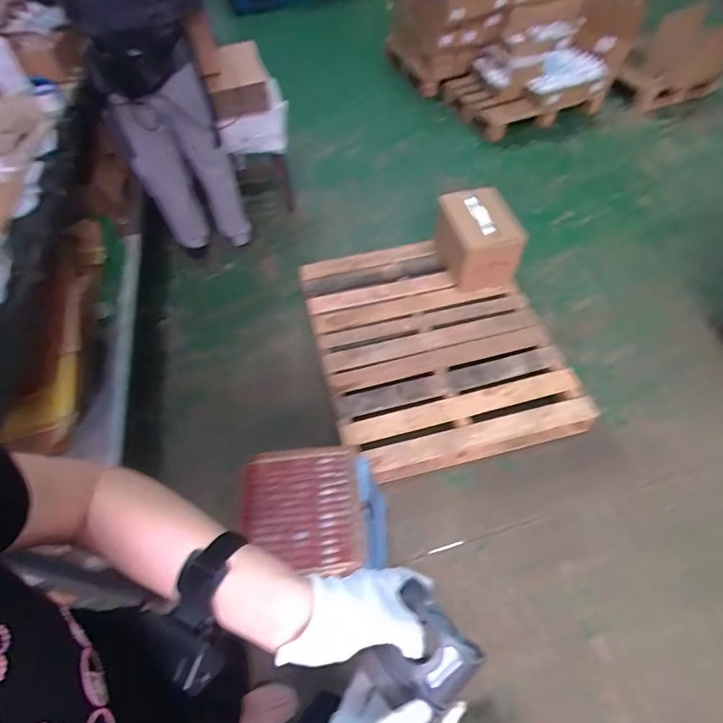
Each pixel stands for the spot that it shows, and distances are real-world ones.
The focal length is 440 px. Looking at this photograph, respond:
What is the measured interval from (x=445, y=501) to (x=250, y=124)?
5.188ft

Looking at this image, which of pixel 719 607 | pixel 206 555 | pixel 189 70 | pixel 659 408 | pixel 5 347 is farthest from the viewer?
pixel 659 408

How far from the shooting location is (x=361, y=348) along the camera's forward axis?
1.646m

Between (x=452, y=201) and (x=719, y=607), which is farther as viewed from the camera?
(x=452, y=201)

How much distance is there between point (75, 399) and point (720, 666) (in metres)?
1.727

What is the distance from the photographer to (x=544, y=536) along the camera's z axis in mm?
1338

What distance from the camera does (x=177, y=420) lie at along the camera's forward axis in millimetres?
1546

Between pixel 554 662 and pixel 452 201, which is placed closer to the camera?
pixel 554 662

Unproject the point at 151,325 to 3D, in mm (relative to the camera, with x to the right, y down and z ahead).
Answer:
(-865, -147, 1805)

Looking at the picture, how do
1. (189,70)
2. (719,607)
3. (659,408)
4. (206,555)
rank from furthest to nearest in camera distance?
(659,408)
(189,70)
(719,607)
(206,555)

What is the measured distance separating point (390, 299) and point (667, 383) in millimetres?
1098

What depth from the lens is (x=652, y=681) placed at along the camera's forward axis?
1.122 meters

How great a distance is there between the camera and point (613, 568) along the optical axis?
50.28 inches

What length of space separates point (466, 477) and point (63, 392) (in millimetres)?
1161

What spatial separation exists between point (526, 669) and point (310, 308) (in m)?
1.373

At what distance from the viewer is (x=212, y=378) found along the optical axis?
168.7 centimetres

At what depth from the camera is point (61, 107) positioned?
47.22 inches

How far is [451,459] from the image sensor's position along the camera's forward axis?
1.474m

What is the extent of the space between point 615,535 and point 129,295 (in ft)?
5.769

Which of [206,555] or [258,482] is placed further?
[258,482]

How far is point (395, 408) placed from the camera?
1.509 m

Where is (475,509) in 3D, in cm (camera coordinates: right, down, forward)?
(36.3, 47.0, 139.2)

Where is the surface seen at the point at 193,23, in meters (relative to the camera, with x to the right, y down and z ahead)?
(-0.504, -1.013, 1.313)
